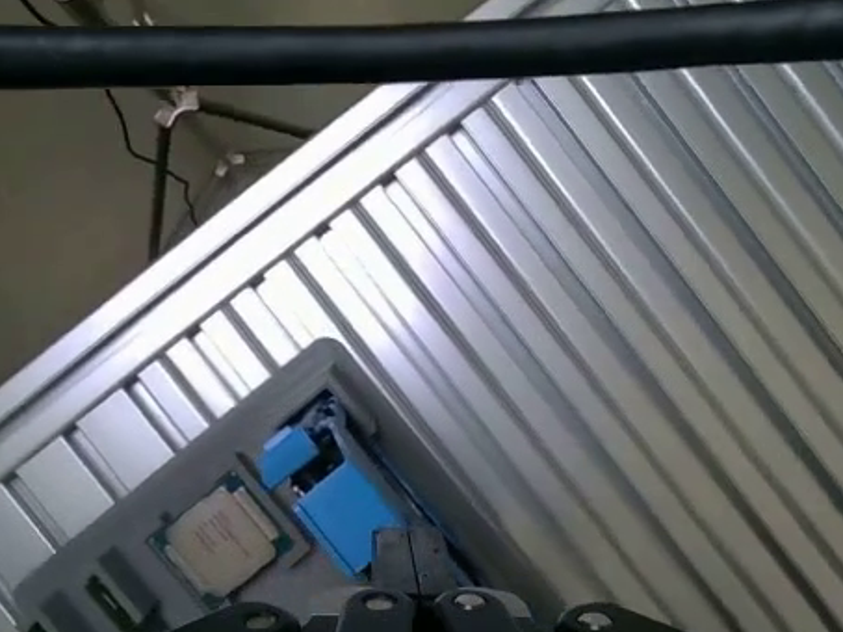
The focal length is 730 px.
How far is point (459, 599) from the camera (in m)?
0.116
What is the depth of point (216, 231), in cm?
35.8
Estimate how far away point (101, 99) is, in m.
1.228
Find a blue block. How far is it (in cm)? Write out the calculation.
Location: (342, 512)
Edges: (321, 542), (380, 493)
Apparent span = √((380 - 321)² + (542 - 493)²) = 77 px
Real span ≈ 2.1 cm
Depth = focal length × real span / apparent span = 730 × 2.1 / 77 = 19.9 cm
